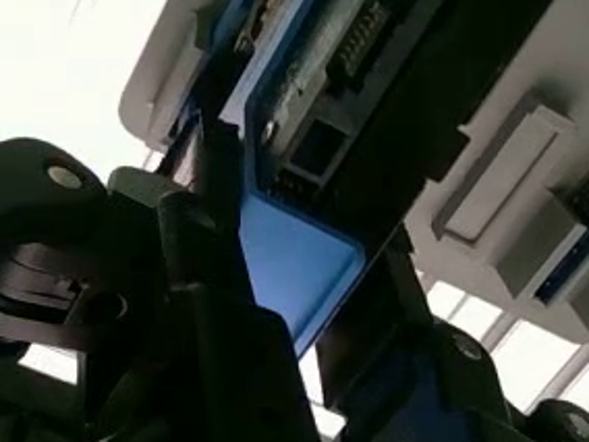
A string stretched from the surface at <295, 121> to the surface at <382, 86> would measure 1.4 centimetres.
The camera's distance to the surface at <11, 387> is greater than its distance to the surface at <471, 314> by 93.3 centimetres.
In this image, the depth of the surface at <372, 343> is roughly 13.2 centimetres.
The surface at <478, 140> has a depth from the camera of 28.5 centimetres.
